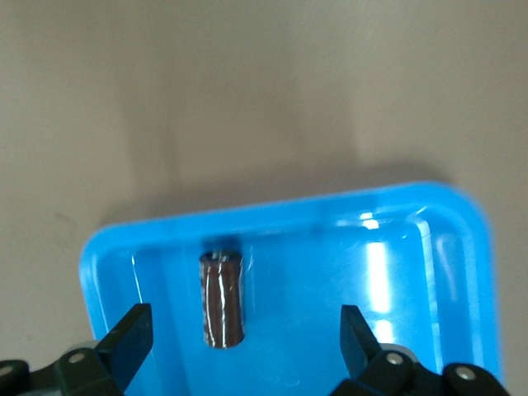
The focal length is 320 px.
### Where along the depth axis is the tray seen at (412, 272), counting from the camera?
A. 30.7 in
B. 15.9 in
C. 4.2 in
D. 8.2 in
D. 8.2 in

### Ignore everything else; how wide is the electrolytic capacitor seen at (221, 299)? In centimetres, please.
2.4 cm

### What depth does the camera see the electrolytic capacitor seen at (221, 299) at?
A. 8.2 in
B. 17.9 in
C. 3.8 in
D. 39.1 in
A. 8.2 in

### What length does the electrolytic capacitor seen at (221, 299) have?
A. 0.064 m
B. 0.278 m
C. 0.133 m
A. 0.064 m

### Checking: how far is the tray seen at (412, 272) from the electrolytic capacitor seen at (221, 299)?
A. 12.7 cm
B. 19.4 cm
A. 12.7 cm

